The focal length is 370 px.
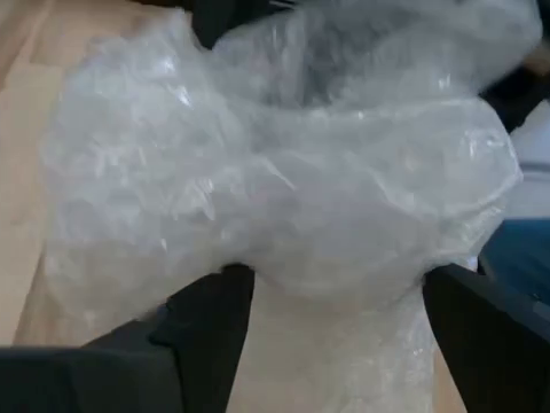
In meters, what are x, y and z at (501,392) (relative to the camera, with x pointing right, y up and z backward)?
(0.043, -0.036, -0.066)

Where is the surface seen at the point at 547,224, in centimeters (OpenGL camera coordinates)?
(38.5, -2.5, -49.1)

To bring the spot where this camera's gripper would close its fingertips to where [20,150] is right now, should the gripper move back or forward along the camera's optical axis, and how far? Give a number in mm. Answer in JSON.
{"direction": "forward", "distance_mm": 106}

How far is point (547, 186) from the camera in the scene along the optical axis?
1631 mm

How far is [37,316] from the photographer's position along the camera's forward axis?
16.3 centimetres

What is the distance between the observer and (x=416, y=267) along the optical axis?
0.103 meters

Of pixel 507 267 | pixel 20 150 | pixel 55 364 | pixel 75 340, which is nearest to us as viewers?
pixel 55 364

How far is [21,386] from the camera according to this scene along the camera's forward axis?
0.036 meters

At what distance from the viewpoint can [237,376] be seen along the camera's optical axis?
15.8 cm

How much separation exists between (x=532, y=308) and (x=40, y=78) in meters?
0.291

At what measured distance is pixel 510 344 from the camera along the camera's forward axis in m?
0.063

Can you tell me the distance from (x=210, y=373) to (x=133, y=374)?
29 millimetres

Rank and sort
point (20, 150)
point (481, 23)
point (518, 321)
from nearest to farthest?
point (518, 321) → point (481, 23) → point (20, 150)

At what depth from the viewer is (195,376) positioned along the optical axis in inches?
2.57

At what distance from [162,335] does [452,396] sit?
0.166 metres

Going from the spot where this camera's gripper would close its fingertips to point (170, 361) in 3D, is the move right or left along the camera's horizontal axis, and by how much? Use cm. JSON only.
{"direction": "left", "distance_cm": 3.5}

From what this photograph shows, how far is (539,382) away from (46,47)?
327mm

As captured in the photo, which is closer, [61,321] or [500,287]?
[500,287]

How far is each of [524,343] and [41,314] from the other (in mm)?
176

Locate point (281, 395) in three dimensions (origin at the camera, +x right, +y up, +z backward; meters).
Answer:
(0.003, -0.080, -0.157)

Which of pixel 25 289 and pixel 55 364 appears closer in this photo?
pixel 55 364

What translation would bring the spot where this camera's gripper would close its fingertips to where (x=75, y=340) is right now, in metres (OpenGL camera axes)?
(-0.102, -0.035, -0.051)

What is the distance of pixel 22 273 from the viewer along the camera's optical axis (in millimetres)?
173

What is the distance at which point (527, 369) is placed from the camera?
5.9cm

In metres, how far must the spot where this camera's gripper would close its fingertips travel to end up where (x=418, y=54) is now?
0.084

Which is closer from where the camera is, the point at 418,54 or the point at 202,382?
the point at 202,382
